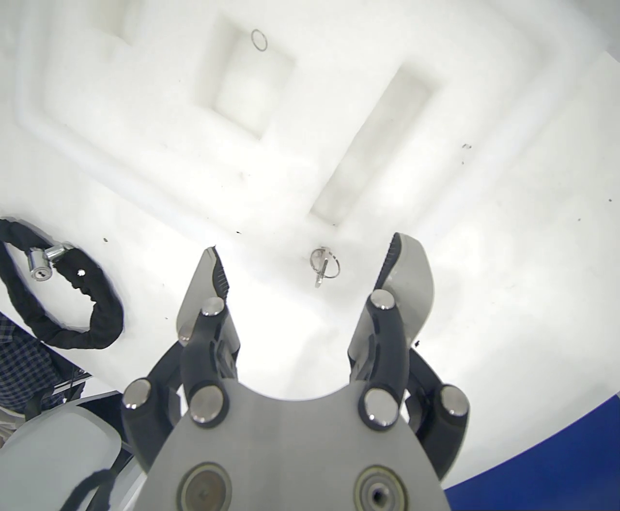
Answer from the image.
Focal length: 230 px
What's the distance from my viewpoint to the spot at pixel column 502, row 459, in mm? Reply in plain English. The distance between the lens and the spot at pixel column 502, row 459 is 248 mm.
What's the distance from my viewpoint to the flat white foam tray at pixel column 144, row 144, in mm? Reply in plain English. The distance between the lens and the flat white foam tray at pixel column 144, row 144 is 149 mm.
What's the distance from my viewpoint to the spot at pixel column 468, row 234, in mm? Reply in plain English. The distance between the lens and the spot at pixel column 468, row 234 is 161 mm.
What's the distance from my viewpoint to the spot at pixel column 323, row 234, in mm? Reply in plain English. The distance between the lens and the spot at pixel column 323, row 234 is 150 mm.
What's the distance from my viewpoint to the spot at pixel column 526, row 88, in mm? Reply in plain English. The distance between the lens and the spot at pixel column 526, row 88 is 97 mm.
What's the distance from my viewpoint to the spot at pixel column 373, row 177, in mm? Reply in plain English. The distance between the lens and the spot at pixel column 373, row 177 is 132 mm.
